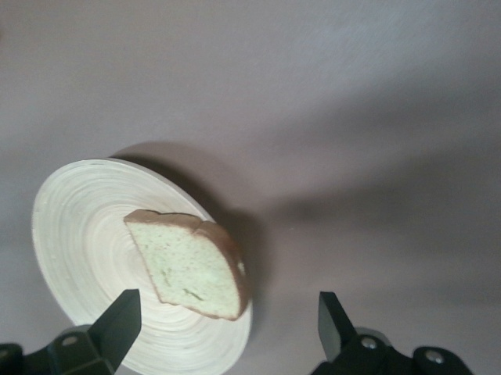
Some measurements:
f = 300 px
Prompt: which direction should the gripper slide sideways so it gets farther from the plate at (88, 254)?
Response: right

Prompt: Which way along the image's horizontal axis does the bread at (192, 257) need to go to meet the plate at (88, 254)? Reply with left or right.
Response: left

